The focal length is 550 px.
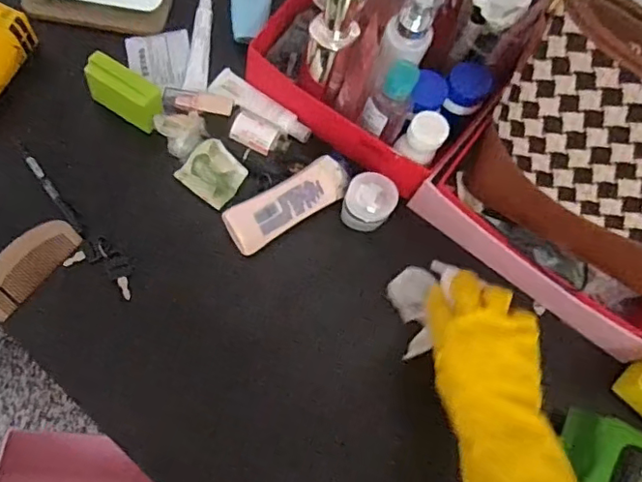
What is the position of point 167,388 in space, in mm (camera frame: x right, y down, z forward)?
(-151, 145, 514)

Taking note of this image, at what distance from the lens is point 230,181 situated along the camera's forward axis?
56.4 centimetres

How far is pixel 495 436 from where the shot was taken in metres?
0.43

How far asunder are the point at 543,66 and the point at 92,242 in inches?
16.77

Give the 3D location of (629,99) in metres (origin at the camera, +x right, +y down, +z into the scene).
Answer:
(0.213, -0.097, 0.447)

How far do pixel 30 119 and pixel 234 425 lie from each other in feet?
1.51

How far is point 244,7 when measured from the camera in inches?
25.74

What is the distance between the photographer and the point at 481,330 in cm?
47.4

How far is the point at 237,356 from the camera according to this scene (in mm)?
539

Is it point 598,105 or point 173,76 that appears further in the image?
point 173,76

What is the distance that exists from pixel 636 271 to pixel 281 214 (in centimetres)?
31.9

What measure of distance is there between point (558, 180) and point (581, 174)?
17 mm

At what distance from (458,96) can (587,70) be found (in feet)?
0.47

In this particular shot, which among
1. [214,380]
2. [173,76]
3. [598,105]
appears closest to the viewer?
[598,105]

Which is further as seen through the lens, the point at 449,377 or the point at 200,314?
the point at 200,314

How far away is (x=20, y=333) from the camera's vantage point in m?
0.49

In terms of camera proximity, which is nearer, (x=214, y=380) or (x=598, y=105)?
(x=598, y=105)

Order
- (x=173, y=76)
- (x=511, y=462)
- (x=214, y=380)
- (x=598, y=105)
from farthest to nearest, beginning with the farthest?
1. (x=173, y=76)
2. (x=214, y=380)
3. (x=598, y=105)
4. (x=511, y=462)

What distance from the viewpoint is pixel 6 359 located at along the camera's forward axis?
45.18 inches

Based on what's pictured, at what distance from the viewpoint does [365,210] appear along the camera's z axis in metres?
0.56

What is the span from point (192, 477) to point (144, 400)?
3.37 inches

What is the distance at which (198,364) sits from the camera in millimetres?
529

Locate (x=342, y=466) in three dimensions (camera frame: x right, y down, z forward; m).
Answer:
(0.017, 0.213, 0.517)
